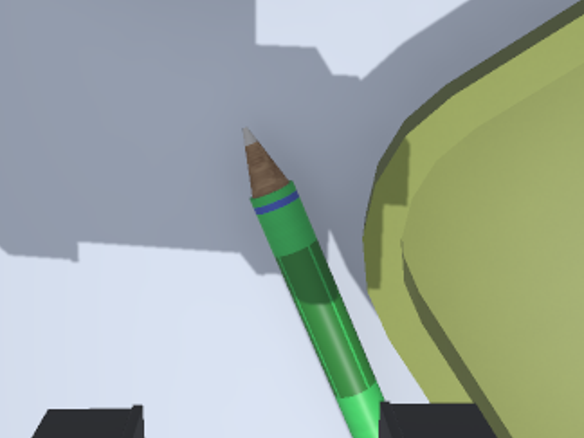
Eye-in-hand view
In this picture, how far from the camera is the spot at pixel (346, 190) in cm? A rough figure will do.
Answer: roughly 19 centimetres
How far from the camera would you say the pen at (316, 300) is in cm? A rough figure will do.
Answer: roughly 18 centimetres
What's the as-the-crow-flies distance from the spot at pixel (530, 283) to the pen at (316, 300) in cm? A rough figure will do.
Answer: roughly 4 centimetres
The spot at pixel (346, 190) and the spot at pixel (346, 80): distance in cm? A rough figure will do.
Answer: roughly 2 centimetres
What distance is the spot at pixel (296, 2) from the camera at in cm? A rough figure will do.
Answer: roughly 18 centimetres
